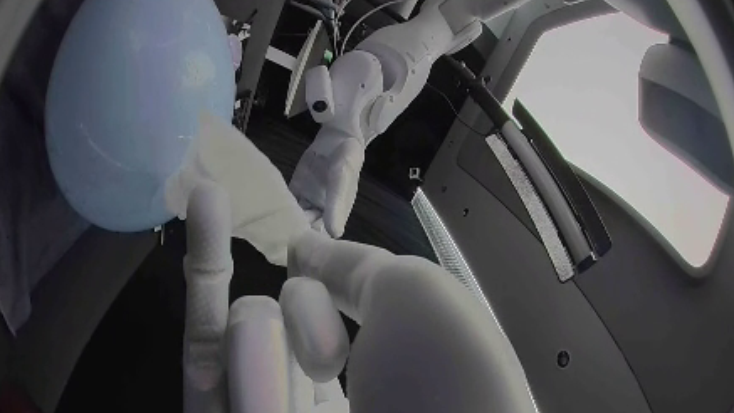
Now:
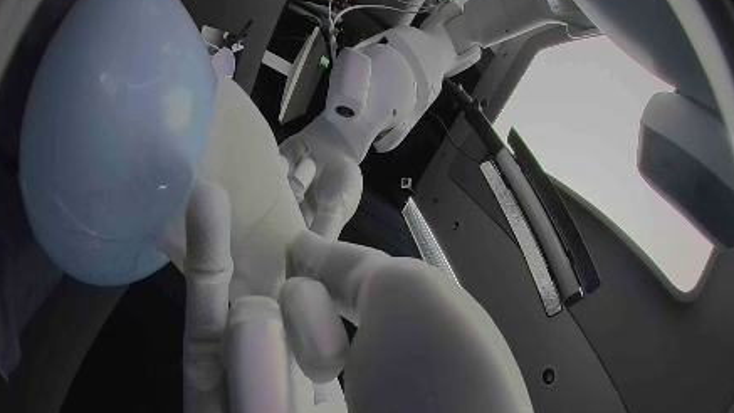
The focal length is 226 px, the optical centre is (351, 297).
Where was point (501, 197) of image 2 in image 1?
[509, 169]
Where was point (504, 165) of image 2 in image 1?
[511, 137]
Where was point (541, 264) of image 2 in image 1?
[553, 233]
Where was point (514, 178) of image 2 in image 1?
[521, 150]
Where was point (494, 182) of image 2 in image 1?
[501, 154]
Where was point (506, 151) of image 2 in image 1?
[511, 123]
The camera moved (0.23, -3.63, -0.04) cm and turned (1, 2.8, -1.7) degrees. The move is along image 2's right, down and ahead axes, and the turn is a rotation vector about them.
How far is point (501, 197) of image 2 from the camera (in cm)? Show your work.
Match in image 1: (509, 169)
Lens distortion: too large to triangulate
Depth by eye ≈ 46.7 cm
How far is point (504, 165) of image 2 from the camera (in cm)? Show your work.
Match in image 1: (511, 137)
Lens distortion: too large to triangulate
Depth by eye ≈ 46.1 cm
